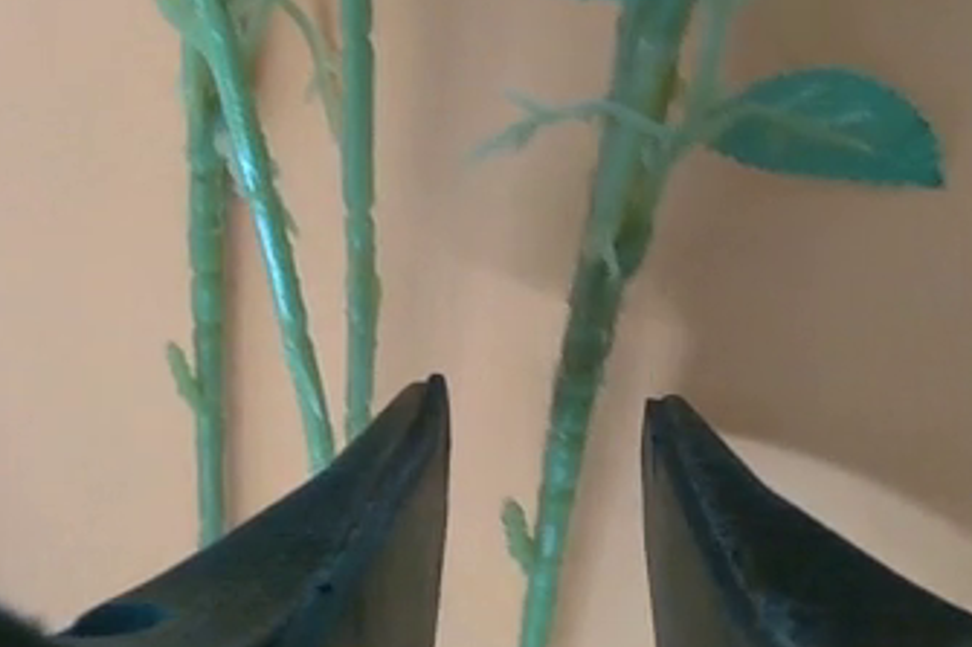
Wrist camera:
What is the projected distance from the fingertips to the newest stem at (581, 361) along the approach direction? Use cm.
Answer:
1.0 cm
